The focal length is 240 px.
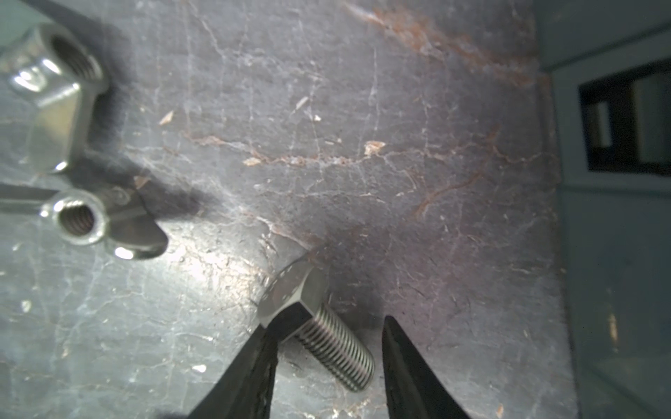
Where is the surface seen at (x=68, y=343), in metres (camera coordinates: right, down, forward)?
(-0.107, 0.055, 0.096)

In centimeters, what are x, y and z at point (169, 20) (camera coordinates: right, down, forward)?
(-5.5, -5.8, 8.1)

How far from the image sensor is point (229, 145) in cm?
8.7

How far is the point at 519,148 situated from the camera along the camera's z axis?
0.302 ft

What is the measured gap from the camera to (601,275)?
84mm

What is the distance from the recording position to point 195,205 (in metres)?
0.090

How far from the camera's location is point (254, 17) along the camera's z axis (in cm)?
8.2

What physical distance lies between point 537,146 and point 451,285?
0.203ft

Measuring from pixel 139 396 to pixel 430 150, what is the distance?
0.508ft

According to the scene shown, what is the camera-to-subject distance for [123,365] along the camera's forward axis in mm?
98

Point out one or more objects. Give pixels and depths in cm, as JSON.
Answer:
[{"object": "silver hex nut", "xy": [54, 105], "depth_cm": 7.1}, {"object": "silver bolt", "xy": [327, 337], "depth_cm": 8.4}, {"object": "silver wing nut", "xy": [94, 221], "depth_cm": 7.5}]

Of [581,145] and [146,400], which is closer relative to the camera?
[581,145]

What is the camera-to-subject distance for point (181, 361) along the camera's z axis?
0.099 metres

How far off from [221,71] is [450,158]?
9.1 centimetres

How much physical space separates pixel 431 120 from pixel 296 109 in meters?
0.051

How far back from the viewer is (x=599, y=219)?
0.080 m
